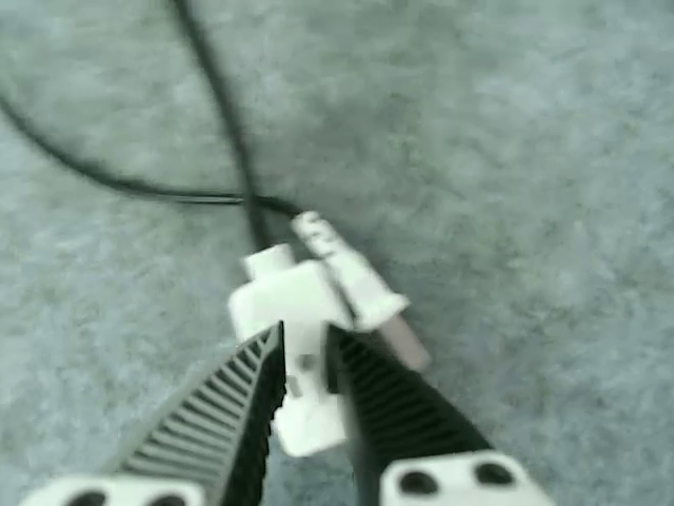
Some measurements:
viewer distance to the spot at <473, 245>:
17.0 cm
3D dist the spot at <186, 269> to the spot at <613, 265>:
15.0 cm
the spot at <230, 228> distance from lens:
17.3 cm
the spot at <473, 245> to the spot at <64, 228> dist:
14.5 cm
